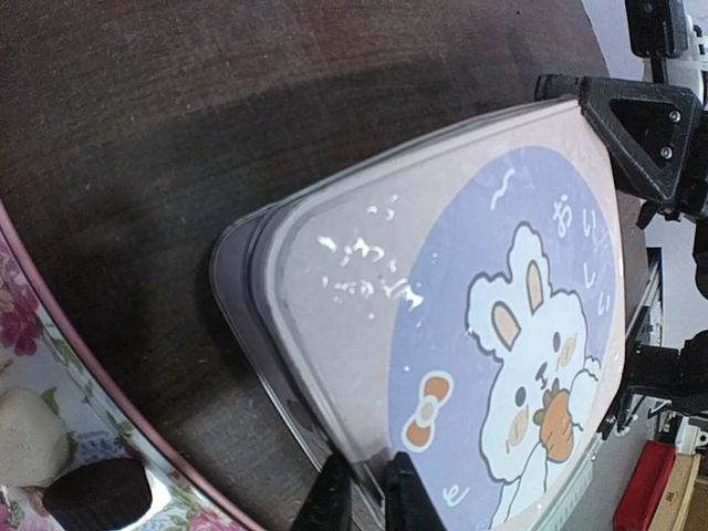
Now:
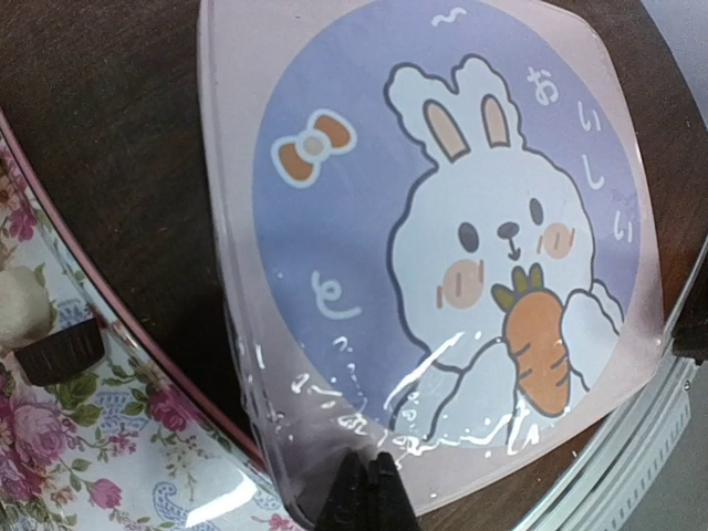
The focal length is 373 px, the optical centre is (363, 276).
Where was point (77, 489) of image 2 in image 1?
out of view
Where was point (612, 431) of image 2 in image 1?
hidden
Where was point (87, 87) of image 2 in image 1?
[108, 150]
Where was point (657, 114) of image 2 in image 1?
hidden
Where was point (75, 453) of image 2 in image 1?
out of view
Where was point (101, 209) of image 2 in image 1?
[127, 326]
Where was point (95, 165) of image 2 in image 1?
[118, 267]
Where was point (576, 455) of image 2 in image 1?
hidden
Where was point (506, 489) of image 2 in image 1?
out of view
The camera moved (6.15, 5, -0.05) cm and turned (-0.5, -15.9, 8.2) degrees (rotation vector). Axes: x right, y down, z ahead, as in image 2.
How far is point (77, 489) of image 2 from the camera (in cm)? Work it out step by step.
Same point in image 1: out of view, so can't triangulate
Estimated depth ≈ 10.6 cm
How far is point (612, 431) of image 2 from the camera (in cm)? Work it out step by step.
Same point in image 1: hidden, so can't triangulate
Estimated depth ≈ 21.0 cm
